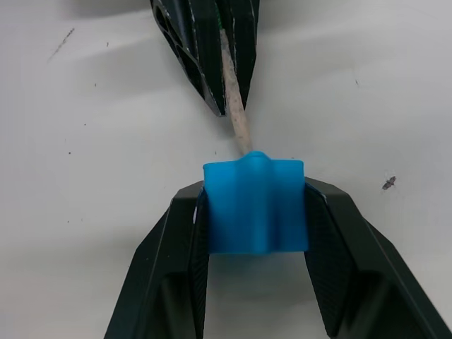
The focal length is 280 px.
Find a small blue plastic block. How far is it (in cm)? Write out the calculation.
Pixel: (255, 192)
Edges: (252, 152), (259, 253)
Size in the image = √((259 − 252)² + (253 − 152)²) = 101 px
Physical size ≈ 2.9 cm
Depth = focal length × physical size ÷ size in the image = 280 × 2.9 ÷ 101 = 8.0 cm
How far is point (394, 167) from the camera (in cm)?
10.7
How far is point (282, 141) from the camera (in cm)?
10.7
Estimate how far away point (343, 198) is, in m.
0.073
